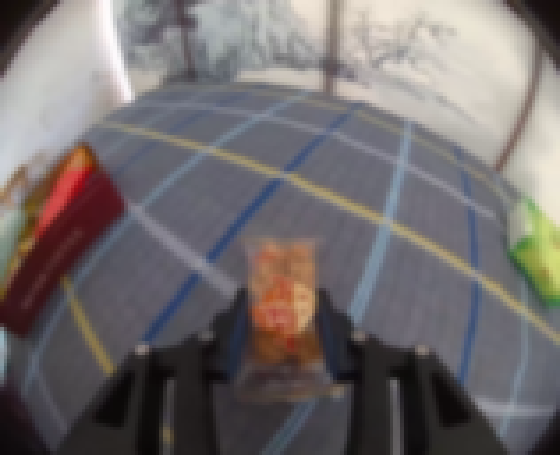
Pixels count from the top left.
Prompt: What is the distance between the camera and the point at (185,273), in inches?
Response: 5.6

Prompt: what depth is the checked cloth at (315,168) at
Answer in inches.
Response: 8.1

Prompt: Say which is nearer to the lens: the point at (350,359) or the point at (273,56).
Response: point at (350,359)

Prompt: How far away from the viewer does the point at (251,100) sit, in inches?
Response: 13.0

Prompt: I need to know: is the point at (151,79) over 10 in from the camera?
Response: Yes

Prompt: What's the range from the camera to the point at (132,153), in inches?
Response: 9.6

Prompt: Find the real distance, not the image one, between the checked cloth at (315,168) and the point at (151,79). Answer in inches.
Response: 37.9

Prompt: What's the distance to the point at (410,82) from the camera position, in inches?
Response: 12.9

